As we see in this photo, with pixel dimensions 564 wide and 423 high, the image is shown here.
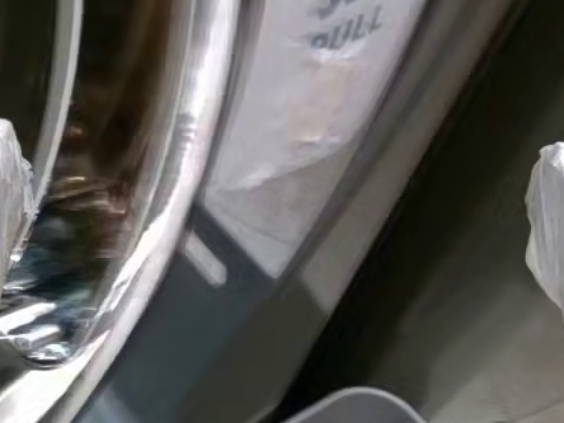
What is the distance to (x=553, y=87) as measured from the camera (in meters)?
0.272

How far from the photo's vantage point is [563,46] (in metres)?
0.262

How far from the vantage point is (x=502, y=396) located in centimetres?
54.5

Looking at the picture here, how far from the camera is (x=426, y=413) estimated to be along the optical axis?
0.477 m

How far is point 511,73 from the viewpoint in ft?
0.903
